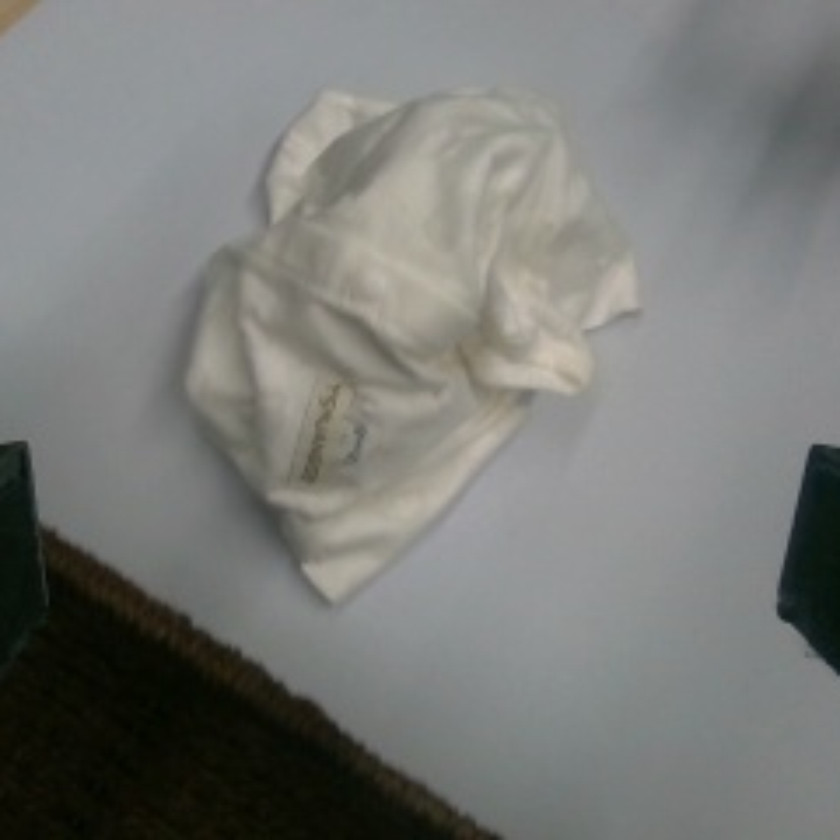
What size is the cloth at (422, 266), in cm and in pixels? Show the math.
True size ≈ 17.4 cm
Endpoints: (223, 449), (564, 138)
Size in the image = sqrt((564 - 223)^2 + (449 - 138)^2) = 462 px
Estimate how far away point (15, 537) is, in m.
0.080
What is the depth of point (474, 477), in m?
0.318
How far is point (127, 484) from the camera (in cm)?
30.4
